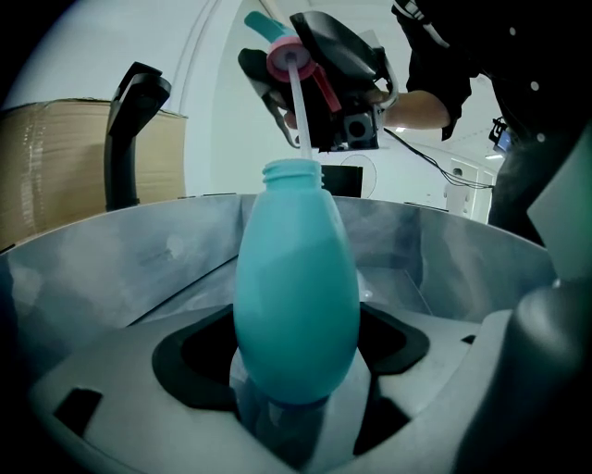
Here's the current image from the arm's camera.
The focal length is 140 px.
The point at 319,271 lies at roughly 2.4 inches from the camera.
The range from the camera to the point at 207,137 is 12.1 inches.
Checking the point at 388,154 against the point at 325,363, the one with less depth is the point at 325,363.
Of the point at 323,253 and the point at 191,251, the more remote from the camera is the point at 191,251.
The vector from the point at 325,363 to the point at 388,154 has a length of 90.9 inches.
The point at 321,343 appears at a camera distance of 2.4 inches.
